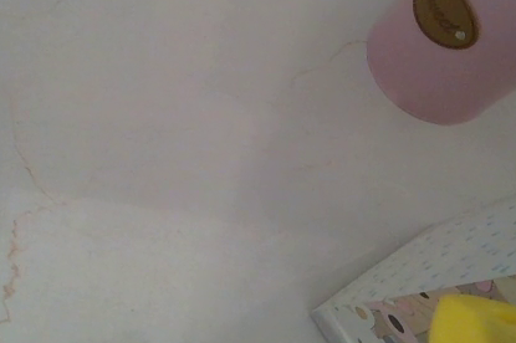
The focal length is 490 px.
Forward distance along the tool axis, fingertips to the pink cup? Roughly is fine. Tell me briefly. Looks like 194 mm.
Need the left-right offset of the pink cup wrt the fingertips. Roughly is fine. Tell me briefly. Estimate: 157 mm right.
To center the gripper's aim on the pink cup, which vertical direction in the camera picture? Tell me briefly. It's up.
